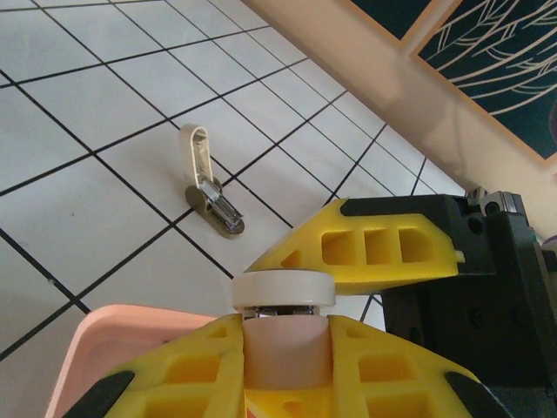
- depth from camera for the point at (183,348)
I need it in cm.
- Looks like 7.2 centimeters.
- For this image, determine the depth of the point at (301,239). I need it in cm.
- 10.4 centimeters or so.
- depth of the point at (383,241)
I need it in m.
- 0.105 meters from the camera.
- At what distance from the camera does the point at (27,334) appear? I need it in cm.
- It's 21.6 centimeters away.
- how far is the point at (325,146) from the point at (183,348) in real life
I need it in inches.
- It comes to 18.3 inches.
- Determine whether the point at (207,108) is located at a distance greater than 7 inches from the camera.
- yep
